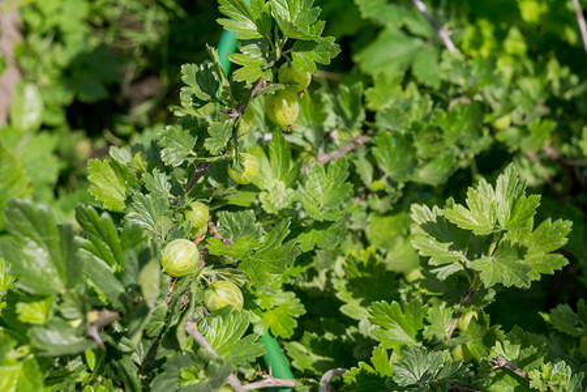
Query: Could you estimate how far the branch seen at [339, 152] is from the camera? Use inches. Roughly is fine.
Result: 19 in or so.
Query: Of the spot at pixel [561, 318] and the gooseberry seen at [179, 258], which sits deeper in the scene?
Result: The spot at pixel [561, 318] is the farther one.
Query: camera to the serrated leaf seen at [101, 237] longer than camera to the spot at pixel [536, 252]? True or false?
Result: False
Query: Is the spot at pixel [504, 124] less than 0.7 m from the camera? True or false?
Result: True
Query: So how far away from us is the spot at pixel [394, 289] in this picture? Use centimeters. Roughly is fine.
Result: It's roughly 44 cm from the lens.
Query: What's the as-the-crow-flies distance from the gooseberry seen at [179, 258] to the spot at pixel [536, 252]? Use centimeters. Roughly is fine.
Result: I'd say 17 cm.
